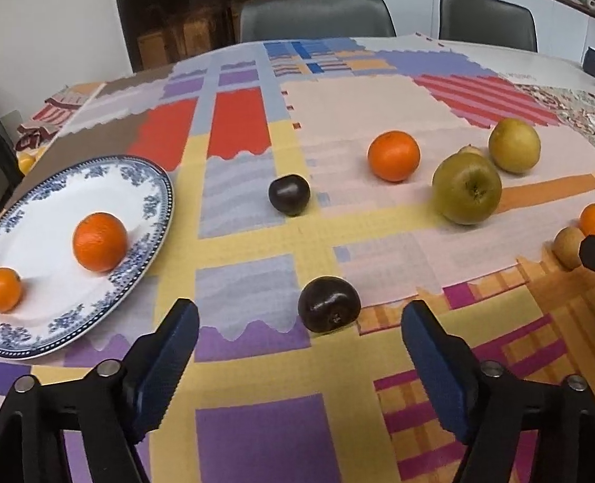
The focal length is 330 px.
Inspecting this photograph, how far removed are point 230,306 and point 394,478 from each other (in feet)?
0.403

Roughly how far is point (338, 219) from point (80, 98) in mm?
1480

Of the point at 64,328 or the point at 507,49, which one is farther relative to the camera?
the point at 507,49

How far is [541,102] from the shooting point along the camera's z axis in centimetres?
36.1

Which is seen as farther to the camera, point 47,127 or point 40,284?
point 47,127

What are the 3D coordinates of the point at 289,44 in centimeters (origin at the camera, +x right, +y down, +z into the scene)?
(-1.7, -40.1, 57.5)

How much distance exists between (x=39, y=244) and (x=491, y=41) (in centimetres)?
112.5

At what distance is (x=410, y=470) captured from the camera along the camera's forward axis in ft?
0.360

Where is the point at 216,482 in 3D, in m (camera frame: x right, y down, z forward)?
(-0.035, 0.108, 0.111)

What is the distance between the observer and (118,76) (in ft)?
4.235

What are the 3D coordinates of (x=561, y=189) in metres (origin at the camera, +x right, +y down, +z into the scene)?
(0.244, -0.043, 0.223)

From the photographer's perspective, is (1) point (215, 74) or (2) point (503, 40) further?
(2) point (503, 40)

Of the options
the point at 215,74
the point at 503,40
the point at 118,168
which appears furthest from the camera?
the point at 503,40

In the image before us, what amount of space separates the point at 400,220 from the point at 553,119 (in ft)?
1.103

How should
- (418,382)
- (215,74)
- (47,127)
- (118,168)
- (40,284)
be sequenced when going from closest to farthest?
(418,382) < (40,284) < (118,168) < (215,74) < (47,127)

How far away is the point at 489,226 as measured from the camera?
20.1 centimetres

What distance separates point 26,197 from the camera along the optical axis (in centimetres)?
24.7

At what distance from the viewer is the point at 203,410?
0.136 meters

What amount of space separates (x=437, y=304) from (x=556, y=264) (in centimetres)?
10.3

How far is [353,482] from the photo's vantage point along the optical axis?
0.109 metres

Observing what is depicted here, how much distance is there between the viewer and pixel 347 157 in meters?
0.266

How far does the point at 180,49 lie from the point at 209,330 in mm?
1352

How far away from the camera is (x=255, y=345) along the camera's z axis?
159 mm
